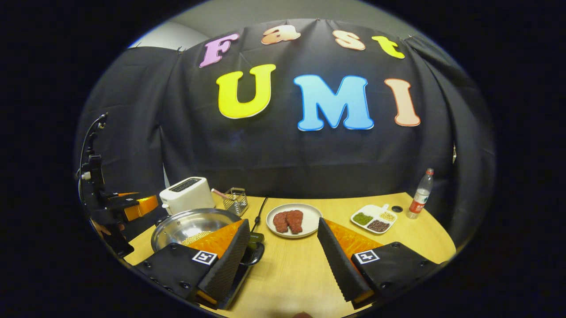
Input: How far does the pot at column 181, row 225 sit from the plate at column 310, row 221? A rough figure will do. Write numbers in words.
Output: four hundred forty-three millimetres
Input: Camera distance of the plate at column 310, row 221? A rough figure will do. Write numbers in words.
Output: four hundred eighty-five millimetres
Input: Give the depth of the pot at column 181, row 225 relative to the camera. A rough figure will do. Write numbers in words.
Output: two hundred ninety-five millimetres
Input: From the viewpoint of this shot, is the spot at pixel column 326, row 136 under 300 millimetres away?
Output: nope
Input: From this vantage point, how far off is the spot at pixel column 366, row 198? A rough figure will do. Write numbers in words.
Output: six hundred millimetres
